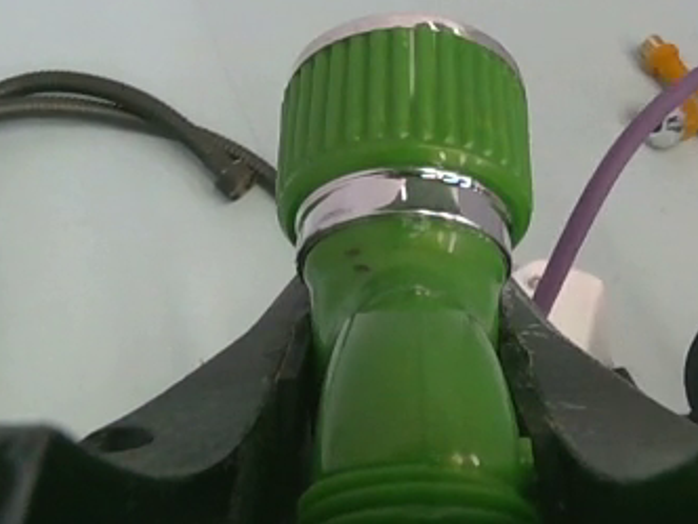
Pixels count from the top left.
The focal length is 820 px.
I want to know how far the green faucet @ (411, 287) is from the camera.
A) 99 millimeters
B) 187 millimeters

A

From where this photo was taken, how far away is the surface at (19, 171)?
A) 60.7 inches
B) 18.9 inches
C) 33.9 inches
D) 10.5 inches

B

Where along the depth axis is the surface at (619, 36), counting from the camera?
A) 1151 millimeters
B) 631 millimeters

B

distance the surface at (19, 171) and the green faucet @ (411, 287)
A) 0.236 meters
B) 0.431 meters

B

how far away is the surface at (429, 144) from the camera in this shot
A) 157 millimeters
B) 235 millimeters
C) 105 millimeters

C

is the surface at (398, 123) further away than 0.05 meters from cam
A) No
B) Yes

B

